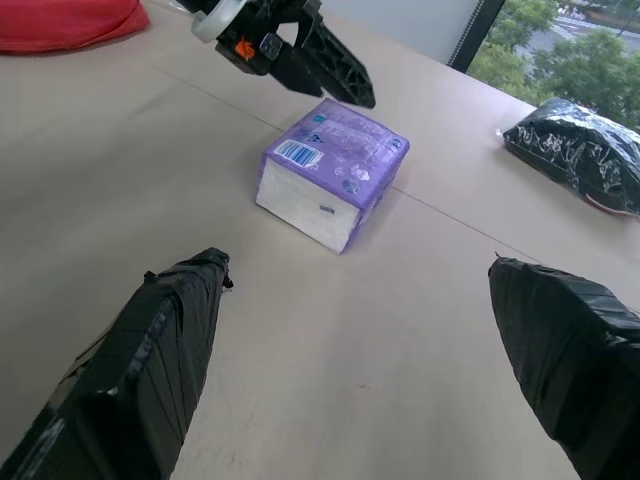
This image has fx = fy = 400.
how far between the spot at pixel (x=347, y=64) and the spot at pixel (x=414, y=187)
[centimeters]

Just about 16 centimeters.

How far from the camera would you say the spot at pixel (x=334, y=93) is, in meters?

Somewhere near 0.29 meters.

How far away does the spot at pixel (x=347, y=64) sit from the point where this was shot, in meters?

I'd say 0.28 meters.

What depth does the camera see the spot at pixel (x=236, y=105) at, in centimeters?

Depth: 41 centimeters.

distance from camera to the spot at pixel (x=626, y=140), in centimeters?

About 47 centimeters from the camera.

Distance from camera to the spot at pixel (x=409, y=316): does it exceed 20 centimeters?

Yes.

